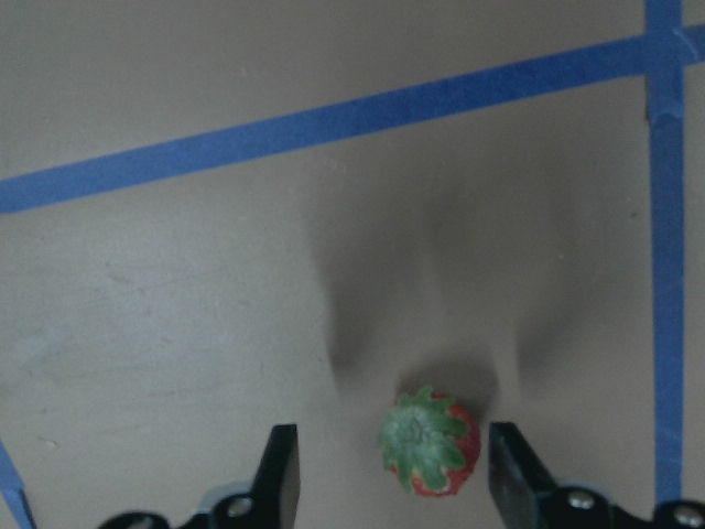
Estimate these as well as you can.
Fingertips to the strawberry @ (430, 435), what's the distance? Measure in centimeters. 1.4 cm in a straight line.
